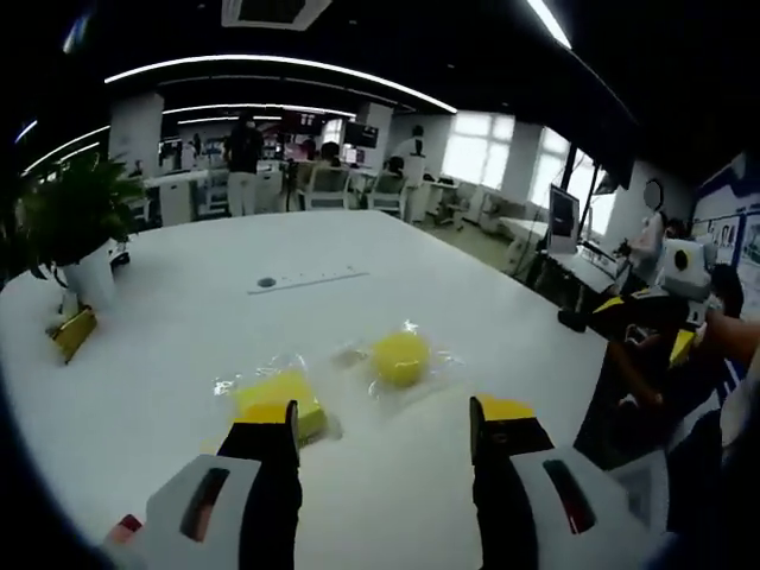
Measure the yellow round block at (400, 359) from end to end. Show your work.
True span: about 8.2 cm
Endpoints: (377, 372), (428, 346)
Apparent span = sqrt((428 - 377)^2 + (372 - 346)^2) = 57 px
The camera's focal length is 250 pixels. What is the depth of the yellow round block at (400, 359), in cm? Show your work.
Depth = focal length * true span / apparent span = 250 * 8.2 / 57 = 36.0 cm
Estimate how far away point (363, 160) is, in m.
3.634
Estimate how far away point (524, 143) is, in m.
3.827
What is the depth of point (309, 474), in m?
0.199
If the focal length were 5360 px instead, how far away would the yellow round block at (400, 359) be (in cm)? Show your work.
Depth = focal length * true span / apparent span = 5360 * 8.2 / 57 = 771.1 cm
